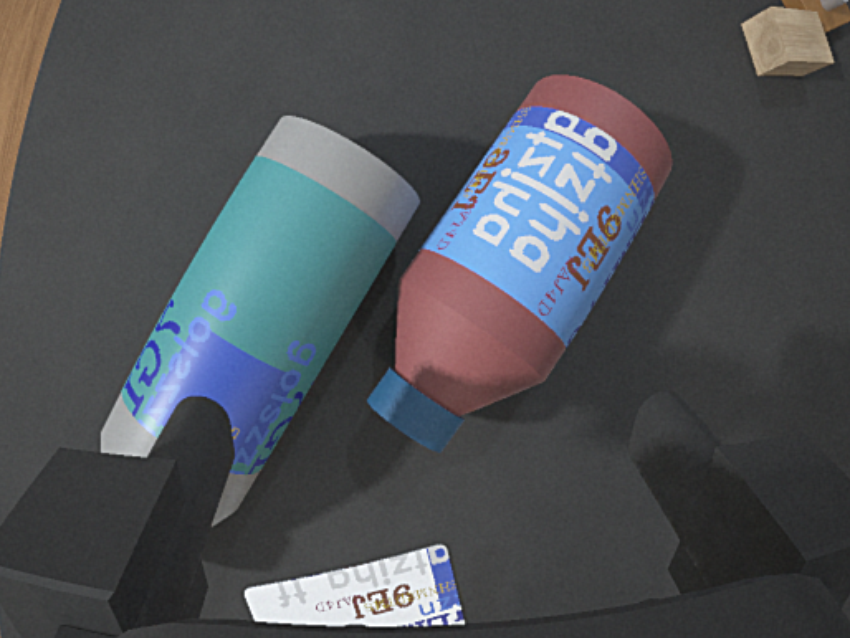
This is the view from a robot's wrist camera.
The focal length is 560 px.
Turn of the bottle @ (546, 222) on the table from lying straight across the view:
54 degrees
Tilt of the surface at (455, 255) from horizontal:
49 degrees
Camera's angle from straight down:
11 degrees
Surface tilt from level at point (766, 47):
90 degrees
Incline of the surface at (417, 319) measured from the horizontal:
61 degrees
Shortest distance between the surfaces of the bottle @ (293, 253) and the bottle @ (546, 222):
0.7 centimeters
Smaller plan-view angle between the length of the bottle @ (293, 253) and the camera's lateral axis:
59 degrees
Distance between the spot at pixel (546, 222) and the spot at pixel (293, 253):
7.2 centimeters
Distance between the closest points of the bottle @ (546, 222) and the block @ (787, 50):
11.6 centimeters
